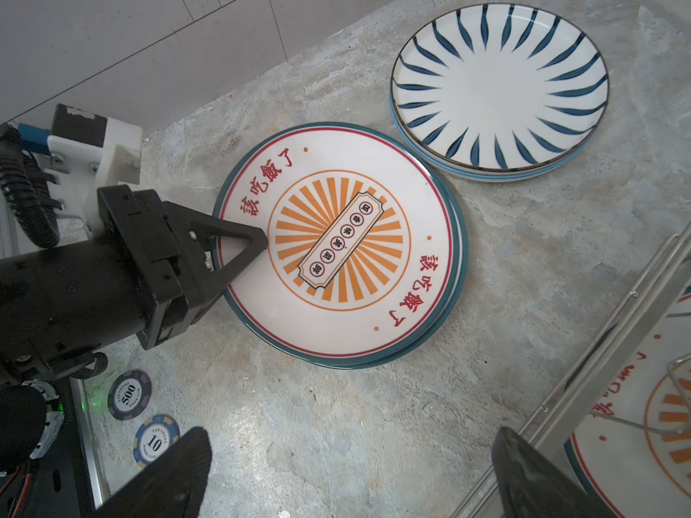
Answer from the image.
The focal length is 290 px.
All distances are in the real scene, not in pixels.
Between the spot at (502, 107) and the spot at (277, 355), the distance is 0.317 meters.
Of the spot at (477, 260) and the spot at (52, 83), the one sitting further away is the spot at (52, 83).
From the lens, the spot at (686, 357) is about 0.175 meters away.
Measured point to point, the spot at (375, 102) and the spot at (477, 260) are 0.207 meters apart.
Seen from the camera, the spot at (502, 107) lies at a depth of 0.304 meters.
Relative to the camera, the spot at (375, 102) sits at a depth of 0.348 meters.
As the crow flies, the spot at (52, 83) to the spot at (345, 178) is 0.355 meters.
